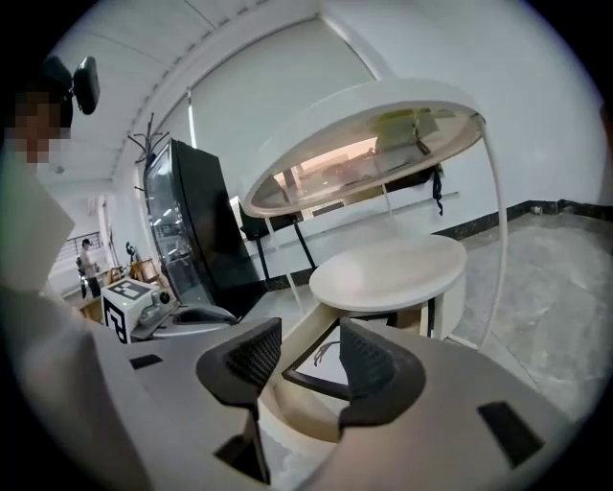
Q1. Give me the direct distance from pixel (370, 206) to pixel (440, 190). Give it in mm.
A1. 390

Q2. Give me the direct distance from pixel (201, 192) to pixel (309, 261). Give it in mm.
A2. 762

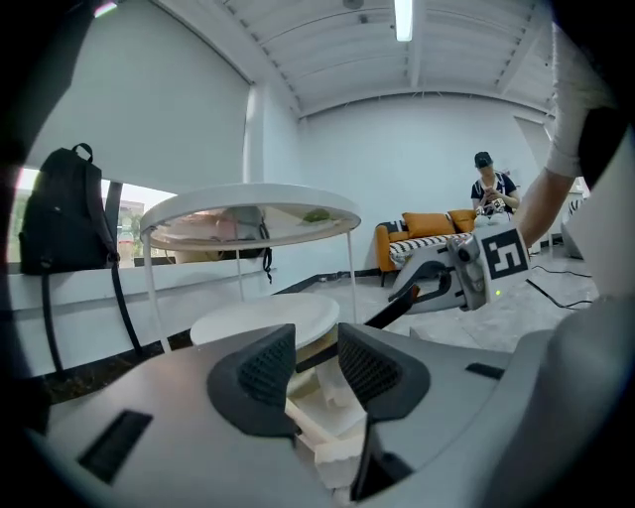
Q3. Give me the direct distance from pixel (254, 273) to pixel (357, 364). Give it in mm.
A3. 996

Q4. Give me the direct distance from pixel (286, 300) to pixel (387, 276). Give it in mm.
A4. 1477

